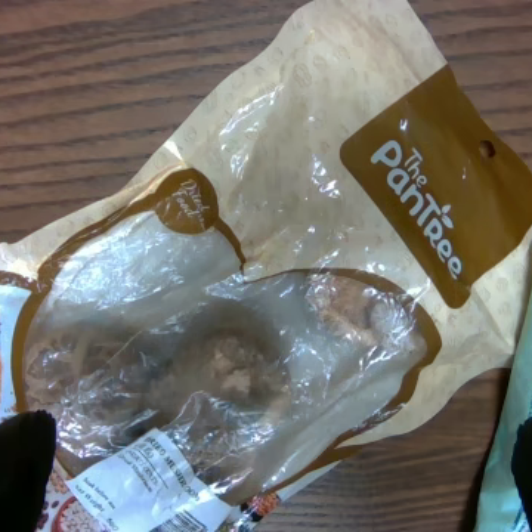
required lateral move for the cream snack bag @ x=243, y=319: Left.
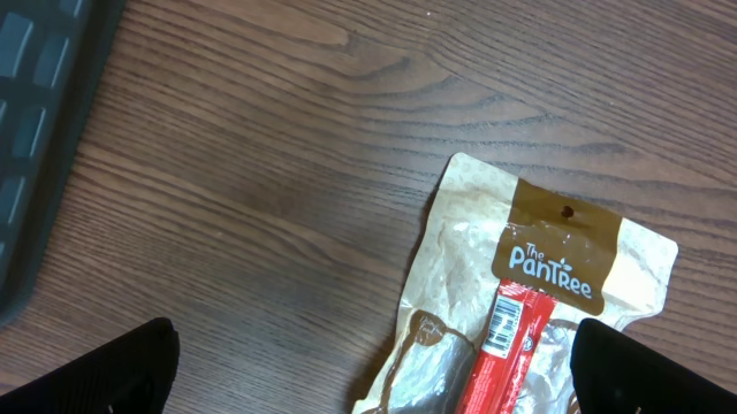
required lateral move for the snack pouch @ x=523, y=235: Right.
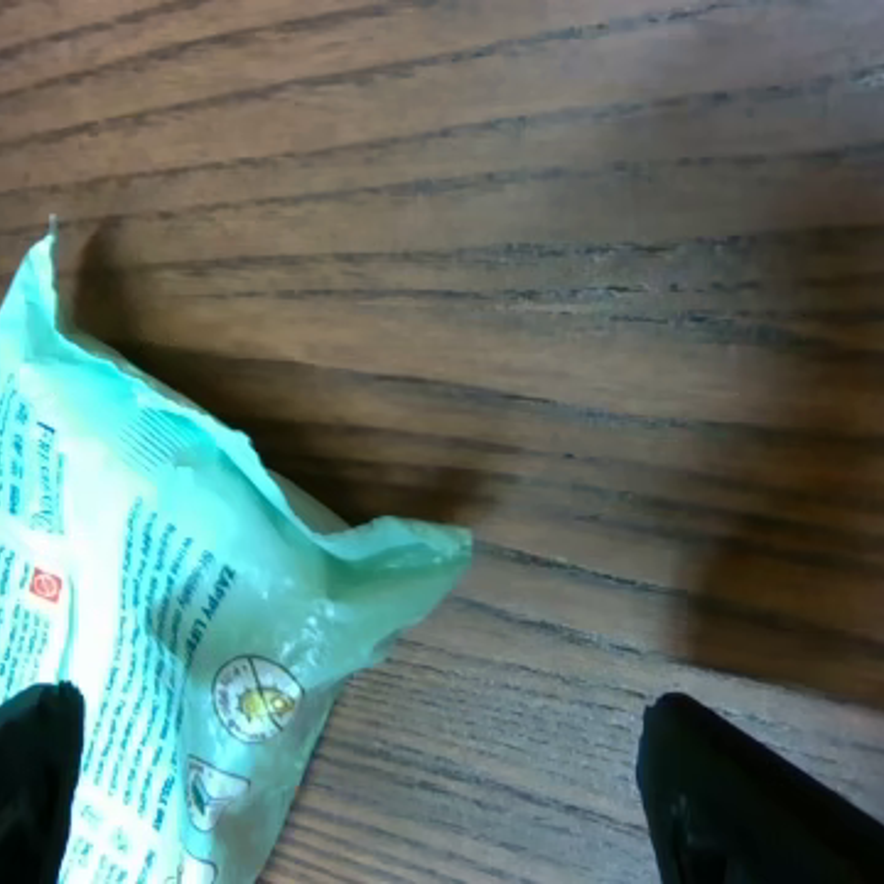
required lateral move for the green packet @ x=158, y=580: Left.
